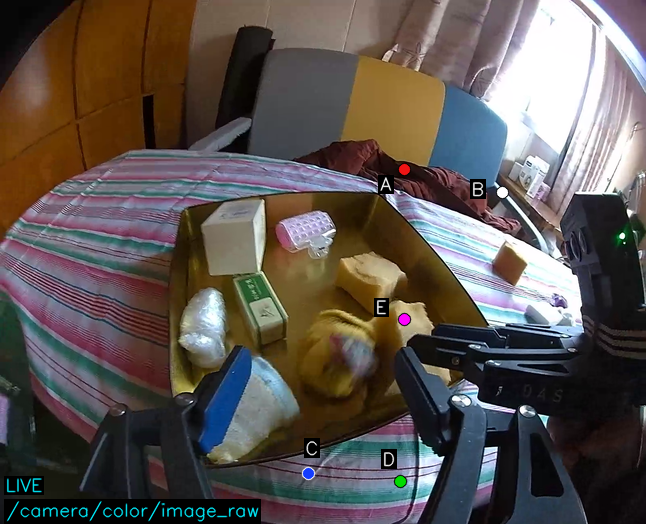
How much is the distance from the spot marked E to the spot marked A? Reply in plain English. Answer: Best guess: 55.5 centimeters.
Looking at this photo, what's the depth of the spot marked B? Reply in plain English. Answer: It's about 91.1 centimeters away.
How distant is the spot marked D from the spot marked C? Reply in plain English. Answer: Roughly 7.8 centimeters.
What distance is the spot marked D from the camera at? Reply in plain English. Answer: It's 13.6 centimeters away.
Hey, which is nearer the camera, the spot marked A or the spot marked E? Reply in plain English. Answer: The spot marked E is closer to the camera.
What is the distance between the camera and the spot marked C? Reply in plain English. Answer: Looks like 13.6 centimeters.
